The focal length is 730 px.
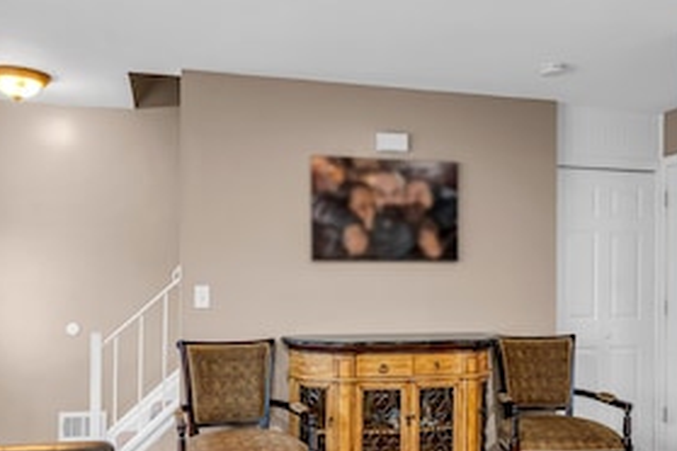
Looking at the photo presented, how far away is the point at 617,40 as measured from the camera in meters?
3.49

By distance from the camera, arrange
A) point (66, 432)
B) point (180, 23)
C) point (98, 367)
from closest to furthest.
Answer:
1. point (180, 23)
2. point (98, 367)
3. point (66, 432)

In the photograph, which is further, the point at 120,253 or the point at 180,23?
the point at 120,253

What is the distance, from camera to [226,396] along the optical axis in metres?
3.75

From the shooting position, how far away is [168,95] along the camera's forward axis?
16.4 feet

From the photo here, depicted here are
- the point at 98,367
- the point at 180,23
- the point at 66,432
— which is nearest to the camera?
the point at 180,23

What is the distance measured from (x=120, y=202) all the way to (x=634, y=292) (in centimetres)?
354

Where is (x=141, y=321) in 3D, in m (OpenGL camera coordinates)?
(-1.29, -0.64, -4.80)

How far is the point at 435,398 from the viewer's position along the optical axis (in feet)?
12.5

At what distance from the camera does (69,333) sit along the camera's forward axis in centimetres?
482

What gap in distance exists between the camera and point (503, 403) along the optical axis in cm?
387

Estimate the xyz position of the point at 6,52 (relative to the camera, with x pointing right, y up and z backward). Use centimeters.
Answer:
(-167, 86, -378)

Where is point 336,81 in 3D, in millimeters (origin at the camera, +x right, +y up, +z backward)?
(-10, 820, -4258)

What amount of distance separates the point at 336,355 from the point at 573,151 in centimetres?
224

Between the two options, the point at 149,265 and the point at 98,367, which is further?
the point at 149,265

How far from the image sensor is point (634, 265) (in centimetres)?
491

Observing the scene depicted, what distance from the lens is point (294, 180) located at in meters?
4.18

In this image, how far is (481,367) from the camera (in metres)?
3.88

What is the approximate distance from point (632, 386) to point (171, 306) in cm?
319

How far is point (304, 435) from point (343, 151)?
162 centimetres

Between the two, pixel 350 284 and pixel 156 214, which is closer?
pixel 350 284

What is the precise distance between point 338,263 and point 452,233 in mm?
724

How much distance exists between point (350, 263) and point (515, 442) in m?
1.35
